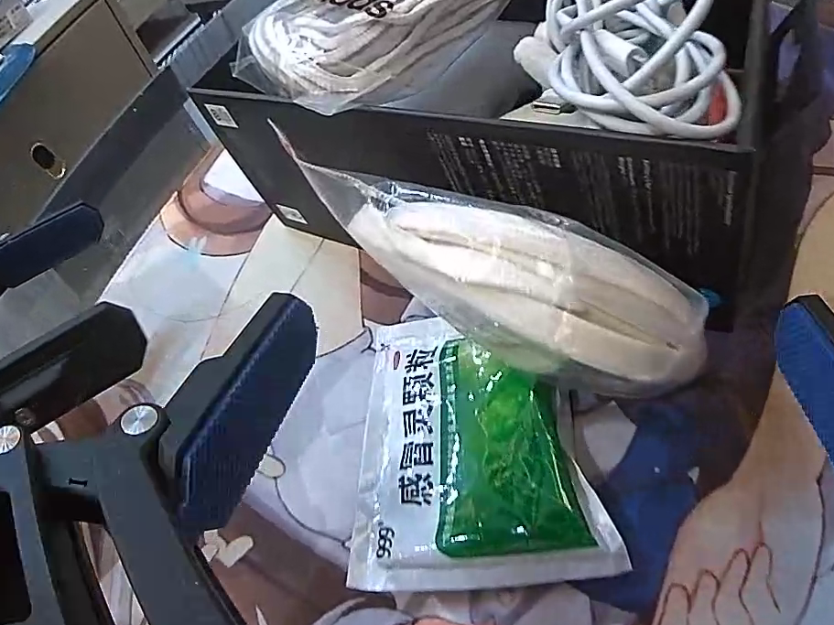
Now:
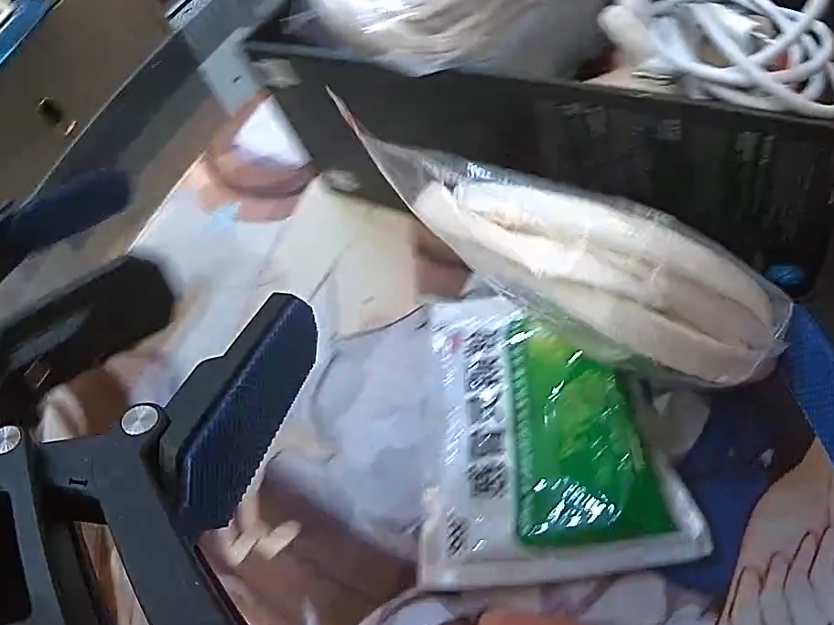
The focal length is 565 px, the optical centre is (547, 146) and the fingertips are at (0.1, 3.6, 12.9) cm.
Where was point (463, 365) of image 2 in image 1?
[401, 381]
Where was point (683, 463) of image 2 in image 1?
[609, 478]
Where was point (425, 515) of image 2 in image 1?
[357, 524]
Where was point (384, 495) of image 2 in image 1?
[328, 506]
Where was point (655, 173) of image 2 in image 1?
[550, 193]
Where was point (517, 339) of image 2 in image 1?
[451, 356]
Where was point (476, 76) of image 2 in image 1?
[386, 113]
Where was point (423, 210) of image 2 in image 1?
[356, 231]
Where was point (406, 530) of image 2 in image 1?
[346, 539]
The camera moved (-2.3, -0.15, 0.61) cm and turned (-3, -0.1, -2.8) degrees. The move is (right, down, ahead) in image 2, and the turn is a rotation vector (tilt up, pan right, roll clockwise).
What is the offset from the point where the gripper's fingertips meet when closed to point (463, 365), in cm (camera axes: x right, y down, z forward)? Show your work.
In image 1: (401, 381)
Lens distortion: too large to triangulate
Depth by eye ≈ 15.1 cm
Right of the camera ≈ -2.4 cm
Down from the camera ≈ 6.2 cm
From the fingertips = (right, down, depth) − fingertips = (-2.4, 6.2, 15.1) − (0.1, 3.6, 12.9) = (-2.5, 2.6, 2.2) cm
Would closing now pinch that exact spot? no
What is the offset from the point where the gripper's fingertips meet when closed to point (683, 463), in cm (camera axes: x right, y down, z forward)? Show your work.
In image 1: (609, 478)
Lens distortion: too large to triangulate
Depth by eye ≈ 12.6 cm
Right of the camera ≈ 3.5 cm
Down from the camera ≈ 8.2 cm
From the fingertips = (right, down, depth) − fingertips = (3.5, 8.2, 12.6) − (0.1, 3.6, 12.9) = (3.4, 4.6, -0.3) cm
Would closing now pinch that exact spot? no
